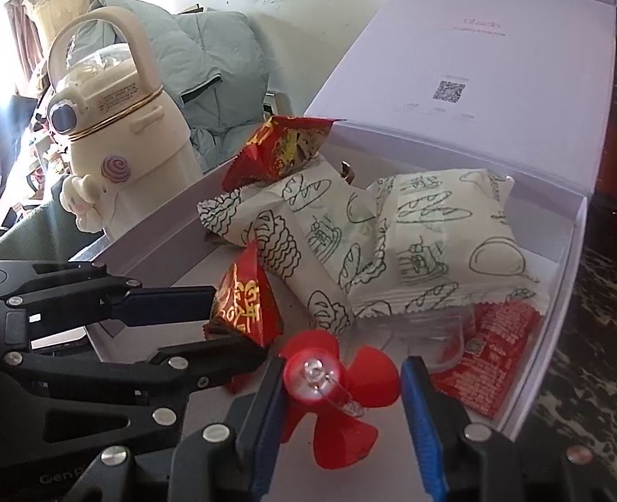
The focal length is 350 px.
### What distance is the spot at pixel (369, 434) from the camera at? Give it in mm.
It's roughly 109 millimetres from the lens.

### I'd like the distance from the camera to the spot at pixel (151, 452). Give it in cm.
The depth is 7.8 centimetres.

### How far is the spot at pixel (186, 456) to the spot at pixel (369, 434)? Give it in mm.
Best guess: 69 millimetres.

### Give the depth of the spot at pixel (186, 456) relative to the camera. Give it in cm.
Looks like 6.4 centimetres.

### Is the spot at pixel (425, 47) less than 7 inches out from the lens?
no

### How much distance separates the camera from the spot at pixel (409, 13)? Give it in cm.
Roughly 26.6 centimetres.

